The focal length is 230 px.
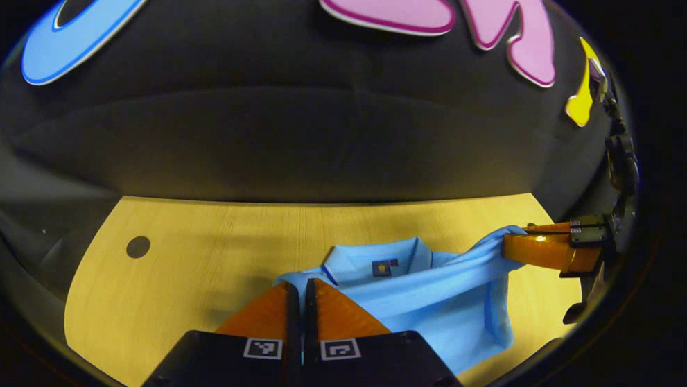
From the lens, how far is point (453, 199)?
420 mm

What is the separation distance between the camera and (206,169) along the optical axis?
0.24m

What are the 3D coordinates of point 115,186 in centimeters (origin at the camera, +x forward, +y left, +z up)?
(24.9, 42.1, 0.6)

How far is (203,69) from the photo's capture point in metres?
0.13

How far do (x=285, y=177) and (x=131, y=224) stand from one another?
331mm

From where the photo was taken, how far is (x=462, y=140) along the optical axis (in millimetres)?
252

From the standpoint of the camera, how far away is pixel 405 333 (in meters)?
0.07

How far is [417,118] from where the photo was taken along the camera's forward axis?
0.694ft

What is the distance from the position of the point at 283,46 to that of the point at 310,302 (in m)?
0.20

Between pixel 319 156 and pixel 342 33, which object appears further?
pixel 319 156

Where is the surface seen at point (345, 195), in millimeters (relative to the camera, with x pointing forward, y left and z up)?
(344, -4, -4)

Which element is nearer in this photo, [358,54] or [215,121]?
[358,54]

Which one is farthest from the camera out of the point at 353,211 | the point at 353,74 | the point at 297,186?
the point at 353,211

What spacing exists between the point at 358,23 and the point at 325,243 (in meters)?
0.31

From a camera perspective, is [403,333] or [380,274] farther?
[380,274]

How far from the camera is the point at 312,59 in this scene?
0.475ft

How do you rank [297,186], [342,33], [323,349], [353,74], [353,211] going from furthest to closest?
[353,211], [297,186], [353,74], [342,33], [323,349]

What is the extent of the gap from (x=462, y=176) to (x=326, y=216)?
23.8 cm

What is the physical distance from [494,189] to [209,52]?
537 millimetres

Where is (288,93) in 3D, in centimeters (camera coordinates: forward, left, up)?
(16.9, 4.5, 9.8)

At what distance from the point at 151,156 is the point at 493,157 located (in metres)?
0.49

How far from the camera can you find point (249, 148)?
21.8 cm

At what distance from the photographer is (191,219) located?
12.30 inches
